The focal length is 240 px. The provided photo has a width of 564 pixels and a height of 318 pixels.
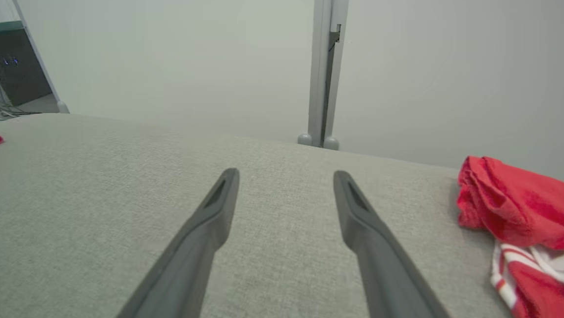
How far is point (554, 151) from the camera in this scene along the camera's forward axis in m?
0.461

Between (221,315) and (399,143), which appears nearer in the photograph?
(221,315)

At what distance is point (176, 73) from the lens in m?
0.678

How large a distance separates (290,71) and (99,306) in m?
0.535

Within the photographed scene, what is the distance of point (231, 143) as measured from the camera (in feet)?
1.152

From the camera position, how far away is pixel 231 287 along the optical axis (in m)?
0.158

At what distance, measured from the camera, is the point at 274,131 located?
2.195ft

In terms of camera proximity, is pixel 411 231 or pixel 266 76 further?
pixel 266 76

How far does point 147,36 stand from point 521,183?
81.1 centimetres

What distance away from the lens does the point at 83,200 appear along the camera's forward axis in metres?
0.233

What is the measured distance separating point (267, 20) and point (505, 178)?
51.3cm

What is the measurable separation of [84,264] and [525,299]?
304 millimetres

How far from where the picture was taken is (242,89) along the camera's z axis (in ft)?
2.084

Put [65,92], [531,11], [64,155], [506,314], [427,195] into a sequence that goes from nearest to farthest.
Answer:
[506,314] → [427,195] → [64,155] → [531,11] → [65,92]

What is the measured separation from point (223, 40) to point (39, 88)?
1.900 m

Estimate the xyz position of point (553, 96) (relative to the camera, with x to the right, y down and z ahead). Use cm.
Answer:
(51.7, -11.9, 42.0)

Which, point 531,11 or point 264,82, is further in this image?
point 264,82

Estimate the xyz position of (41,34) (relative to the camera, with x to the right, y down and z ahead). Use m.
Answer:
(-0.798, -0.413, 0.775)

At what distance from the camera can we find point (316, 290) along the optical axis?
15.7 centimetres

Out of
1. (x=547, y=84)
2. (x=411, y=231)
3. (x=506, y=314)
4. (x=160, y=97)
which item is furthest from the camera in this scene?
(x=160, y=97)

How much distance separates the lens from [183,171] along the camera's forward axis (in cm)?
27.7

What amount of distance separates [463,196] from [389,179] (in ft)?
0.243

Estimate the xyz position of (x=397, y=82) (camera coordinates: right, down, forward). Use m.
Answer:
(0.247, -0.163, 0.509)
